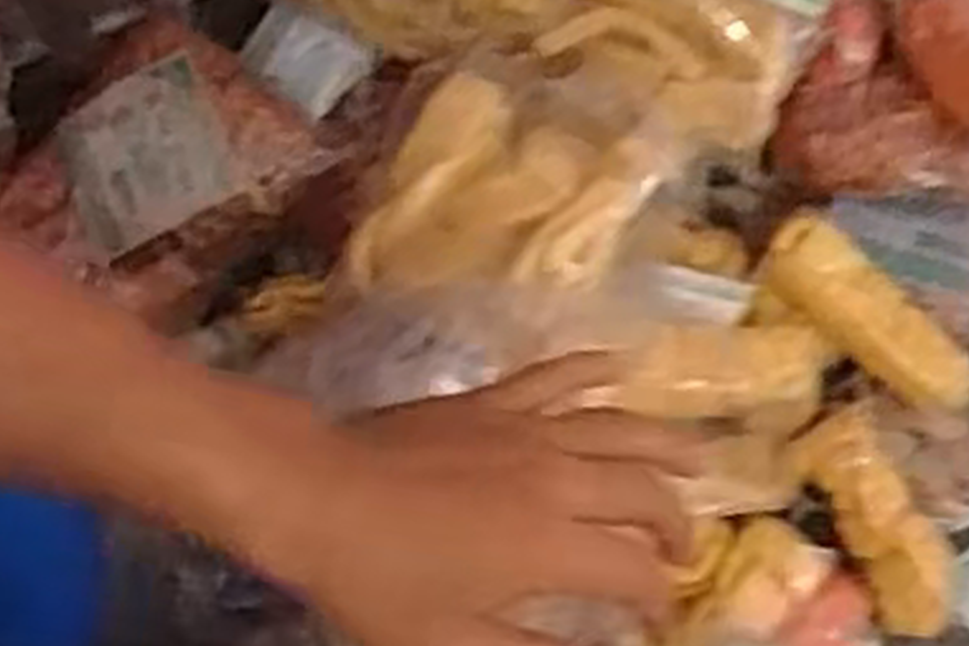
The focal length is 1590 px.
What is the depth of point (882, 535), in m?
0.850
